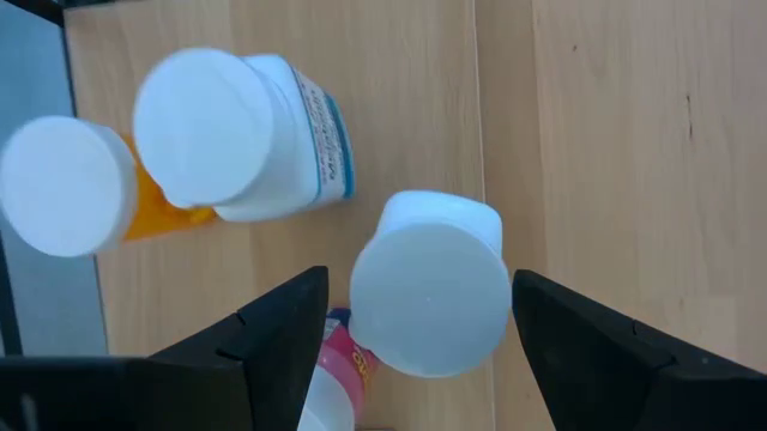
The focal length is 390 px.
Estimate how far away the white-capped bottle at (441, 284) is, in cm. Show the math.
Physical span ≈ 3.9 cm
Opposite edges: (350, 284), (511, 284)
Apparent span = 511 − 350 = 161 px
Distance from the camera = focal length × physical span / apparent span = 390 × 3.9 / 161 = 9.4 cm
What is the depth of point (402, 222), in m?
0.097
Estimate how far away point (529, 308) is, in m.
0.095
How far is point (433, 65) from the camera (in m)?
0.173
